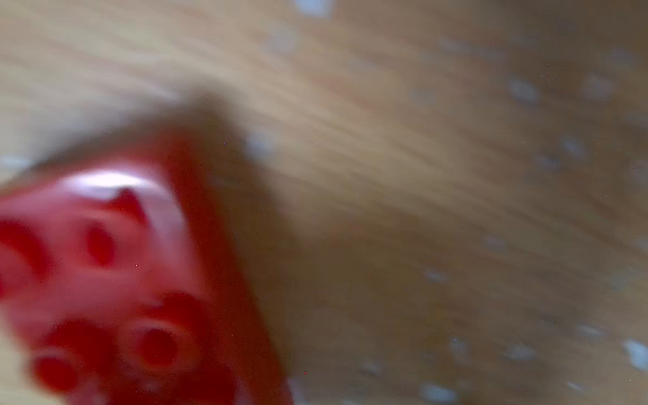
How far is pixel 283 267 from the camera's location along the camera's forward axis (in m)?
0.074

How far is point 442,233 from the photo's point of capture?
73mm

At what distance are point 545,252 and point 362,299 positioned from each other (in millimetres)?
38

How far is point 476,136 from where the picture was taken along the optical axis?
6.7 centimetres

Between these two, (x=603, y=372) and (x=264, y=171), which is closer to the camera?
(x=264, y=171)

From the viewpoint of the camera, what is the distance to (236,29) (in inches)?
2.34

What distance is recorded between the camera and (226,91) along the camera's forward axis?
0.062 m

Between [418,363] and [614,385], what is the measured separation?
5.2 centimetres

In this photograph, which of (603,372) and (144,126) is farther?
(603,372)

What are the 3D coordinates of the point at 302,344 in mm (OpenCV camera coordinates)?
(-5, 30, 81)

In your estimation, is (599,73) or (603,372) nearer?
(599,73)

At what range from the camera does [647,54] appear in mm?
65

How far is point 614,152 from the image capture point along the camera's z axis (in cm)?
7.0

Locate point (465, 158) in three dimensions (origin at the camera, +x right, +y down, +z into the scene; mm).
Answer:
(25, -7, 69)

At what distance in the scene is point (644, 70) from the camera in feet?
0.215

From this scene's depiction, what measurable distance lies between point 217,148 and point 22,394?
0.073 metres

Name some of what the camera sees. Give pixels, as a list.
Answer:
- red brick (126, 313)

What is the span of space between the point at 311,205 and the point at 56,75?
0.149 feet
